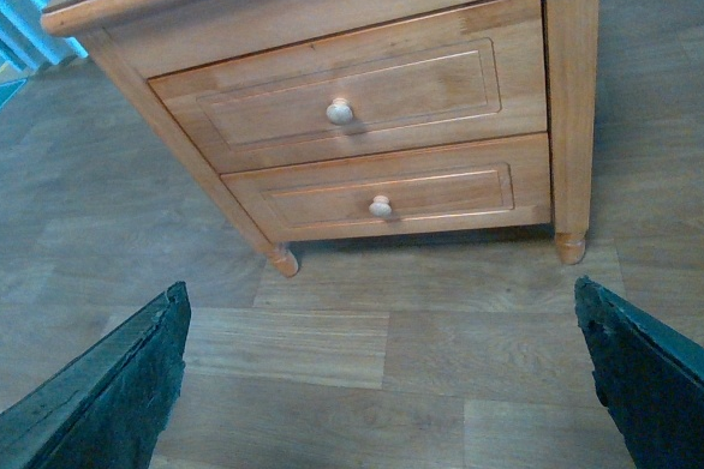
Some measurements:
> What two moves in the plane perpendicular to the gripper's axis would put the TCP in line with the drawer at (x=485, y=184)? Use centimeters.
In the tool frame, pointing the fingers straight at the drawer at (x=485, y=184) calls for a shift of 15.1 cm to the right and 18.3 cm down.
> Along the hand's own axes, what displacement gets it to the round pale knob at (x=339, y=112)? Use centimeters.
Move the gripper 0.6 cm to the left, 9.4 cm down and 34.7 cm forward.
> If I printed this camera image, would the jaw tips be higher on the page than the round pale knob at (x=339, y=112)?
No.
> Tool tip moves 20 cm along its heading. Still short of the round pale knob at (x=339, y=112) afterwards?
yes
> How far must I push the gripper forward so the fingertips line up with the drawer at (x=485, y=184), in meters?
Roughly 0.368 m.
